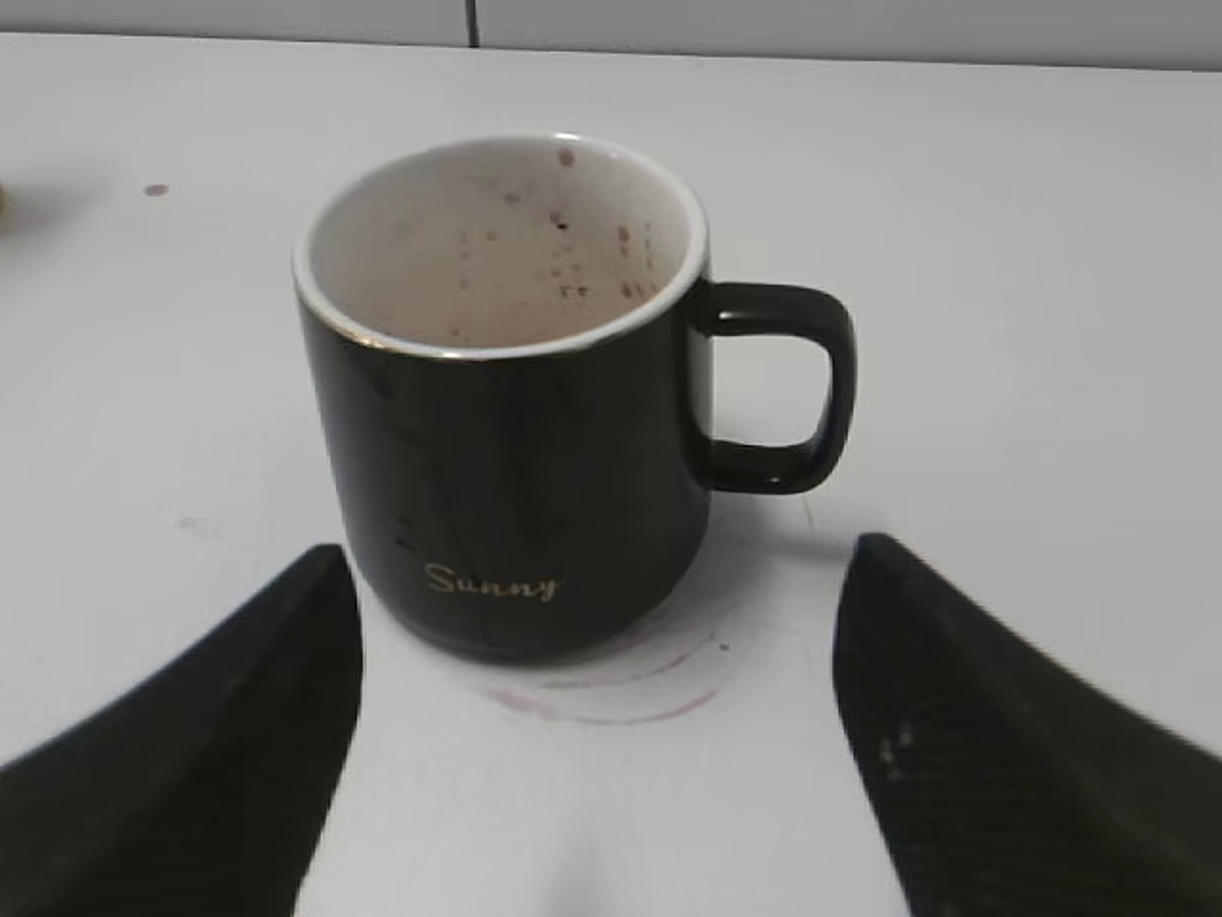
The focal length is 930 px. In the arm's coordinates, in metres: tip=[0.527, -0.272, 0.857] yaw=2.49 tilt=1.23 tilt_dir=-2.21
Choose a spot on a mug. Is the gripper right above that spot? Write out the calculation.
Mug: pixel (506, 419)
Spot straight below the gripper: (617, 874)
Offset right in the image ≈ -0.016 m
Offset up in the image ≈ 0.048 m
Image right, in the arm's axes = (cos(yaw), sin(yaw)) = (cos(2.49), sin(2.49)) = (-0.795, 0.606)
Image up, in the arm's axes = (-sin(yaw), cos(yaw)) = (-0.606, -0.795)
Move = offset right * image right + offset up * image up = -0.016 * (-0.795, 0.606) + 0.048 * (-0.606, -0.795) = (-0.016, -0.048) m
Goal = tip + move = (0.527, -0.272) + (-0.016, -0.048) = (0.511, -0.320) m
Length of the move = sqrt((-0.016)^2 + (-0.048)^2) = 0.051 m
Lined up (within 0.02 m)? 0.051 >= 0.02, so no
